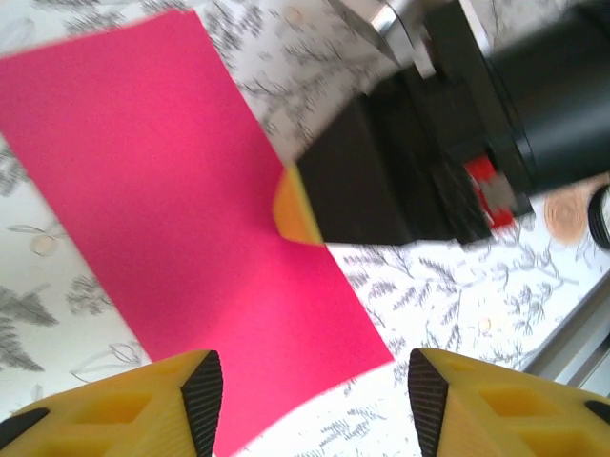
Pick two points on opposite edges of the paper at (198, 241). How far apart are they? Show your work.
Real size ≈ 19.7 cm
Edges: (77, 38), (297, 406)
Apparent size = √((297 − 77)² + (406 − 38)²) = 429 px
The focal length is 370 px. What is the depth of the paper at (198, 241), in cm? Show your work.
Depth = focal length × real size ÷ apparent size = 370 × 19.7 ÷ 429 = 17.0 cm
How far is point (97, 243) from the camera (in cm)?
15.9
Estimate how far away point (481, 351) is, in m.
0.216
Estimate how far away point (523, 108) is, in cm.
11.0
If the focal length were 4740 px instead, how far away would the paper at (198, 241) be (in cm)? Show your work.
Depth = focal length × real size ÷ apparent size = 4740 × 19.7 ÷ 429 = 217.7 cm
